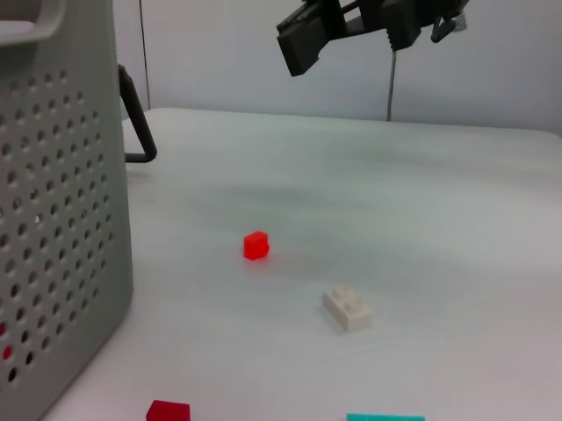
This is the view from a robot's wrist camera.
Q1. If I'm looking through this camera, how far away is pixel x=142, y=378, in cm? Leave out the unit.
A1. 26

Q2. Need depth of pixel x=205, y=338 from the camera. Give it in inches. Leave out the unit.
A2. 12

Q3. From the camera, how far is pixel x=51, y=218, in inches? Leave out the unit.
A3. 9

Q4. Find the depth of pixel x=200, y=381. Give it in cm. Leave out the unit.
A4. 26

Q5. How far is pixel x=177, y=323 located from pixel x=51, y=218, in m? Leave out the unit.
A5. 0.11

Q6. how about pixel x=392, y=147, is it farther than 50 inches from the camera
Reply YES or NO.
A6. NO.

